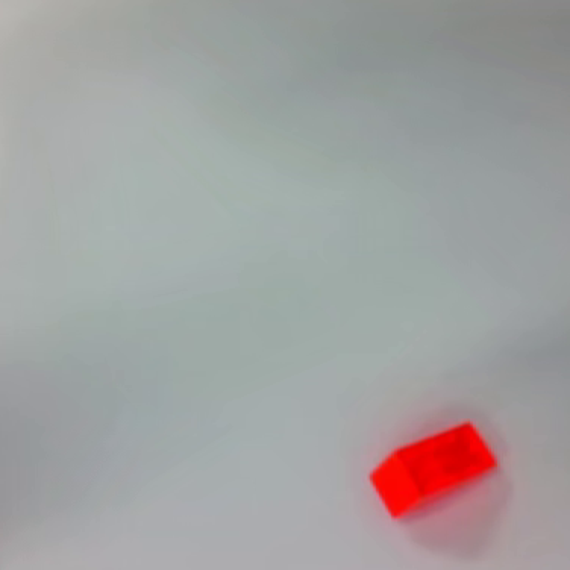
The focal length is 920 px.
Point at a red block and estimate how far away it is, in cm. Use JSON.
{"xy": [432, 467], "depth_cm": 27.1}
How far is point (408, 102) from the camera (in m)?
0.332
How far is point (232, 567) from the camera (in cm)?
28.8
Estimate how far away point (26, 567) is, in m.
0.300
